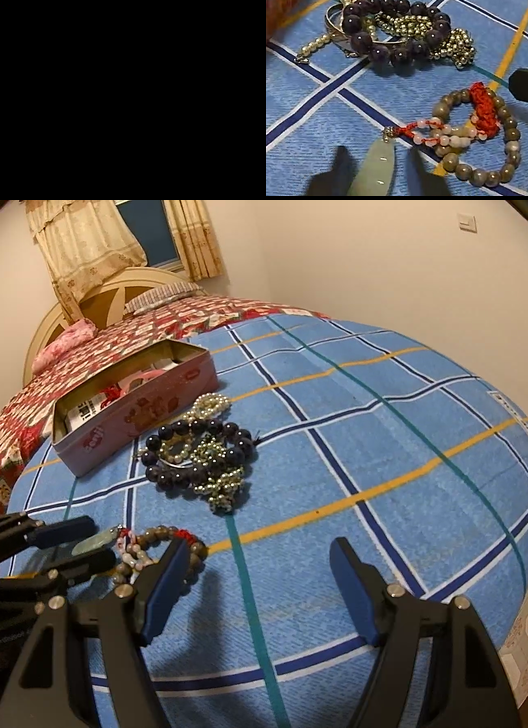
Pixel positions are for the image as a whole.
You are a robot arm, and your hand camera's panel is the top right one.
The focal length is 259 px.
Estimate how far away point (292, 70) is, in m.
0.161
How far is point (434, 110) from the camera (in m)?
0.142
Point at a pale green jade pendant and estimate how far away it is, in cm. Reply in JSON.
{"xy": [372, 179], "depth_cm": 11.4}
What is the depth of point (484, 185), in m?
0.115
